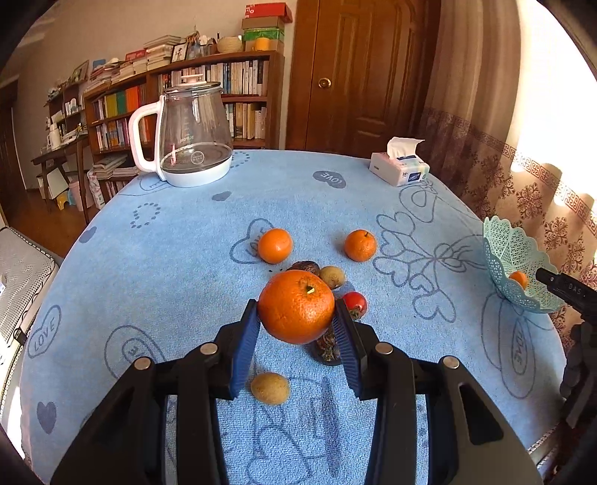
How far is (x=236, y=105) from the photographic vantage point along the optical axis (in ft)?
3.55

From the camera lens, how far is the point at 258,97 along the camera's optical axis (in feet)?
3.33

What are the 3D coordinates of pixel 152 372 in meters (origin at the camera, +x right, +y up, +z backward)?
(-0.050, -0.044, -0.059)

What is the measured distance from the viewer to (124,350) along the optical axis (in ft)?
0.50

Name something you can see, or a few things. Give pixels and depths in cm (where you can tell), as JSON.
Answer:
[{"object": "red fruit", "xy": [355, 303], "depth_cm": 20.5}, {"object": "glass kettle", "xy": [194, 138]}, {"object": "bookshelf", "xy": [246, 80], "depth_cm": 99.0}, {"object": "tissue box", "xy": [399, 168], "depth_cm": 42.9}, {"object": "blue tablecloth", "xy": [179, 261], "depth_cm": 24.6}, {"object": "door", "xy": [358, 75], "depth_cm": 103.0}]

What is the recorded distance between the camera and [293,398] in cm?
15.3

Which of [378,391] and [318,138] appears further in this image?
[318,138]

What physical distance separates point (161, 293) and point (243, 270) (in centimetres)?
9.6

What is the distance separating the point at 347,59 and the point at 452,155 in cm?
79.4

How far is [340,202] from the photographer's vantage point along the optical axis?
0.38 metres

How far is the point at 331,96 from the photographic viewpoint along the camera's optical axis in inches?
45.12

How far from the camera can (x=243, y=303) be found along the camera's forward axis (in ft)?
0.71

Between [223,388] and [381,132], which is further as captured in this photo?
[381,132]

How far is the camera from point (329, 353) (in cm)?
16.9

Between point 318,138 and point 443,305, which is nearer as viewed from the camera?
point 443,305

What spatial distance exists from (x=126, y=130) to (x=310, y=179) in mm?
1682

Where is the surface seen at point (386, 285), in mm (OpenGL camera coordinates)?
(105, -46, -251)

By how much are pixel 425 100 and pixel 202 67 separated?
126.1 centimetres
